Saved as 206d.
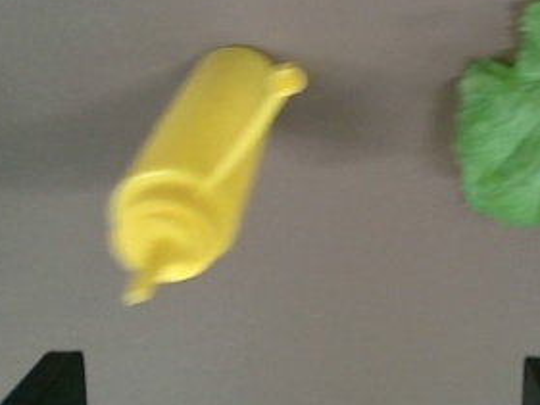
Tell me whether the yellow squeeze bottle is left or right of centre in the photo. left
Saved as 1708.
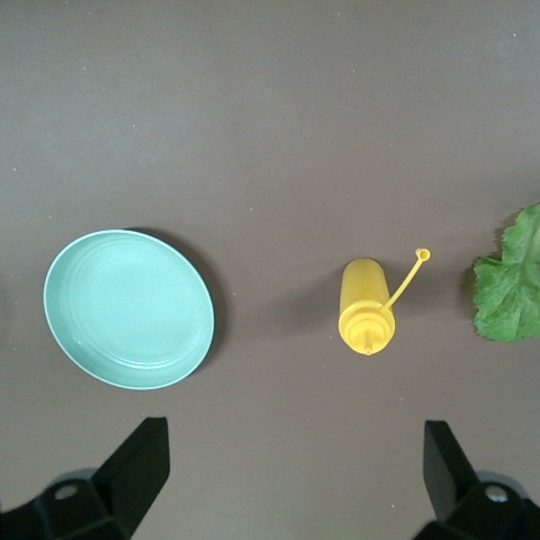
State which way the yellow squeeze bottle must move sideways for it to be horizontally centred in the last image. left
